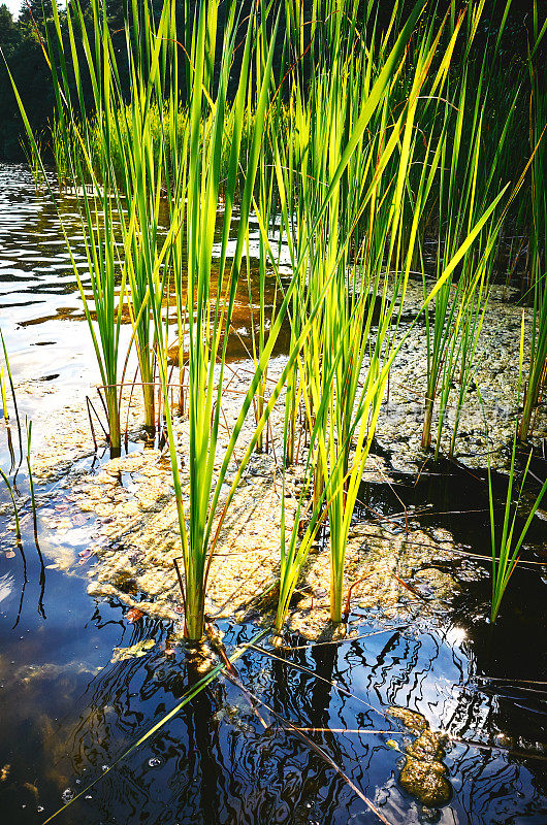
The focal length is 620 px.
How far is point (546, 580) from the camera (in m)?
1.418
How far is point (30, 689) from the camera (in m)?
1.157
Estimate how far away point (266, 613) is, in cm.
134.7
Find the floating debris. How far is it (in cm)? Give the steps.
Location: (423, 761)
Opposite edges: (411, 711), (436, 806)
Span in the image = sqrt((436 - 411)^2 + (806 - 711)^2) = 98 px
Physical span: about 17.0 cm
Depth = focal length * physical span / span in the image = 620 * 17.0 / 98 = 107.6 cm
